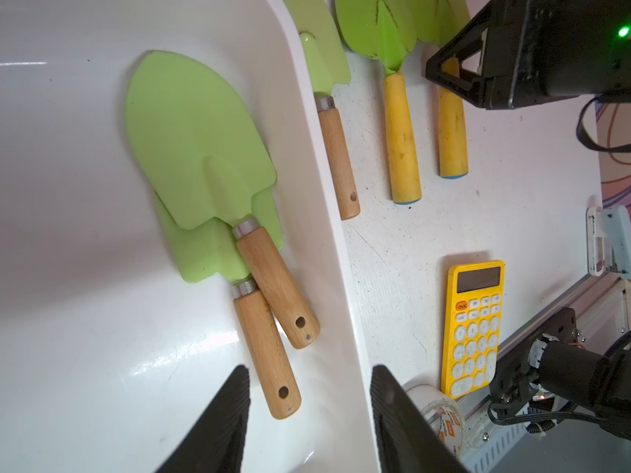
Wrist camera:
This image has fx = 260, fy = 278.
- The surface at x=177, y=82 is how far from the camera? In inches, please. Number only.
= 6.1
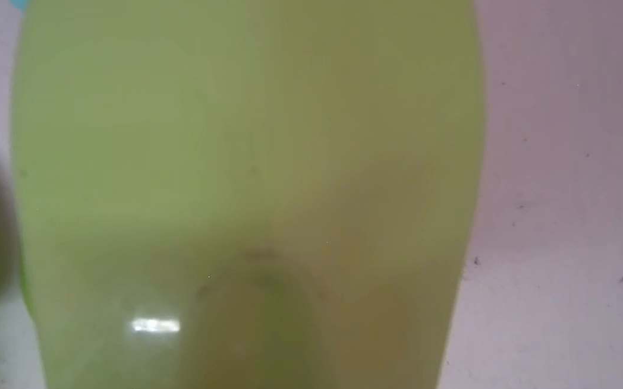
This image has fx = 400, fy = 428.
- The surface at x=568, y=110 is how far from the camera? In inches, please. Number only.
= 7.0
